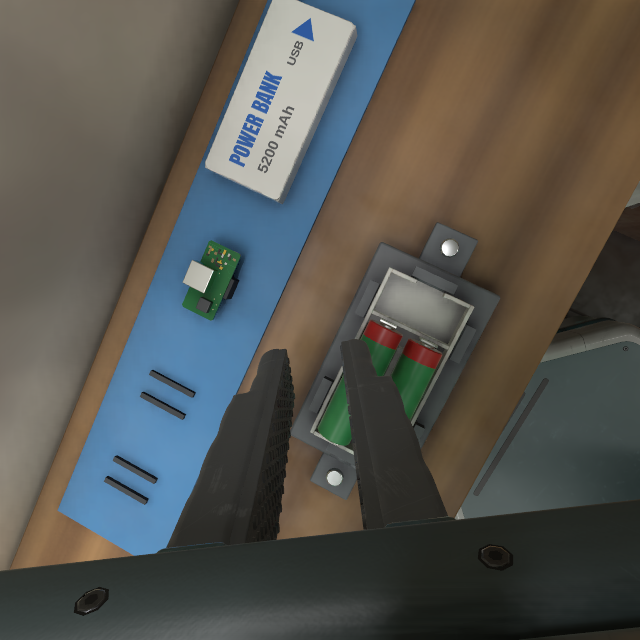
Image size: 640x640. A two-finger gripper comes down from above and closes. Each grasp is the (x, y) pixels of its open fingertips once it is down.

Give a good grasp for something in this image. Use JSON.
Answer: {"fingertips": [[178, 263], [252, 298]]}

